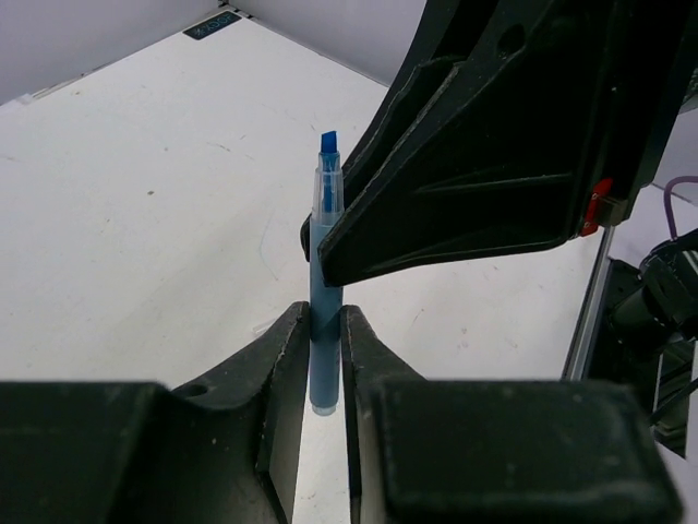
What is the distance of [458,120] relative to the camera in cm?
11.1

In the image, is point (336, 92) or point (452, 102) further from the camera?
point (336, 92)

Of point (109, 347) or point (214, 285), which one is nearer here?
point (109, 347)

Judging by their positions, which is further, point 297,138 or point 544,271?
point 297,138

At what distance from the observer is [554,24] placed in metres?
0.099

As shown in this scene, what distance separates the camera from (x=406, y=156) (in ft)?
0.385

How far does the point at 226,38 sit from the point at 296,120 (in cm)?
22.0

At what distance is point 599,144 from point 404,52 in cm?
64.3

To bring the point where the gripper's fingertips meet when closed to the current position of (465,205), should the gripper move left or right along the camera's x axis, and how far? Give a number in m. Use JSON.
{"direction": "right", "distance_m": 0.043}

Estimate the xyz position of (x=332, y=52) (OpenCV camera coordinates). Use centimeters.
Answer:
(-1.5, -37.3, 74.7)

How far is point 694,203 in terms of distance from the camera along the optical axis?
0.622 m

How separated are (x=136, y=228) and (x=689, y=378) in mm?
618

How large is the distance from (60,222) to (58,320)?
0.383 feet

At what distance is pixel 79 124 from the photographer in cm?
52.2

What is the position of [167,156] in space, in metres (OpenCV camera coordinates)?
(-0.210, -0.133, 0.517)

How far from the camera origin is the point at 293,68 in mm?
664

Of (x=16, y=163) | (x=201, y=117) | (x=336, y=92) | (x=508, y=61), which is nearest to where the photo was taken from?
(x=508, y=61)

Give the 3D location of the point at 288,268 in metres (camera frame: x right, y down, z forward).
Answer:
(-0.056, 0.002, 0.456)

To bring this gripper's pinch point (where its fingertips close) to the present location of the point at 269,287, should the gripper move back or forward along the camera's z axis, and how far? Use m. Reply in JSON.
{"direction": "forward", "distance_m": 0.290}

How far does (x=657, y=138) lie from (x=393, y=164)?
0.075m

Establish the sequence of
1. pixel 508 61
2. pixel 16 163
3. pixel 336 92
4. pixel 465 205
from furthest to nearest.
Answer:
pixel 336 92 → pixel 16 163 → pixel 465 205 → pixel 508 61

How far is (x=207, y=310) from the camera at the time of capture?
1.358 ft

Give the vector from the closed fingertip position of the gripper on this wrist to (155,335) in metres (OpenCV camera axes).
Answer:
(-0.165, 0.047, 0.242)

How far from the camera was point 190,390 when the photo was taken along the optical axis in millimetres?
75

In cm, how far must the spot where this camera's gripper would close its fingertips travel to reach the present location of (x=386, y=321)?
29.7

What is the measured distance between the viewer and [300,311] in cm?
13.5

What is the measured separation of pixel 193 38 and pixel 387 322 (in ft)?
1.797
